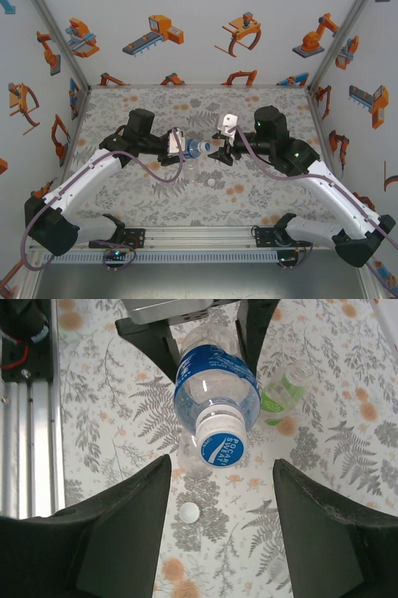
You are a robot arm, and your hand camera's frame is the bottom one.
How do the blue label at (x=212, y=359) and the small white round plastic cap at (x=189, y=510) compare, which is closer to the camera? The blue label.
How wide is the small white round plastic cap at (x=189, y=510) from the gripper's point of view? 3.1 cm.
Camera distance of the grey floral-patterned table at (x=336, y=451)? 52.4 cm.
